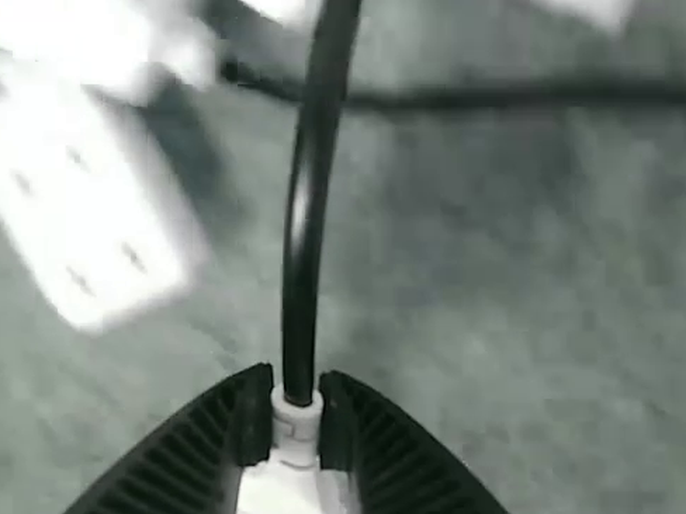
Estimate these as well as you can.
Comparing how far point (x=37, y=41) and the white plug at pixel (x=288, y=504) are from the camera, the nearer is point (x=37, y=41).
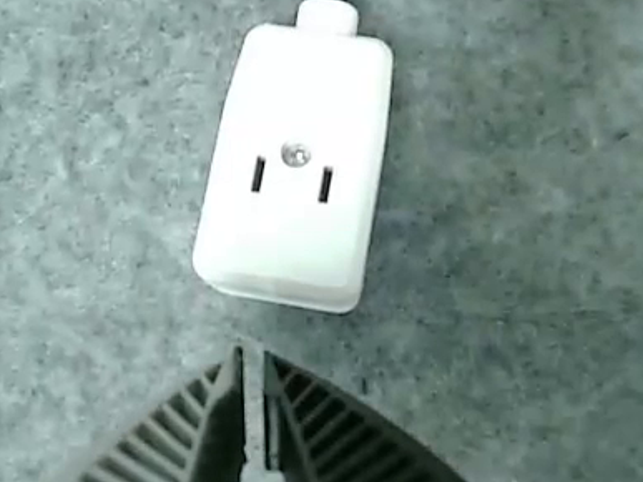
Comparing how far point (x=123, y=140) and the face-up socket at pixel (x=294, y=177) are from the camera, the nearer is the face-up socket at pixel (x=294, y=177).
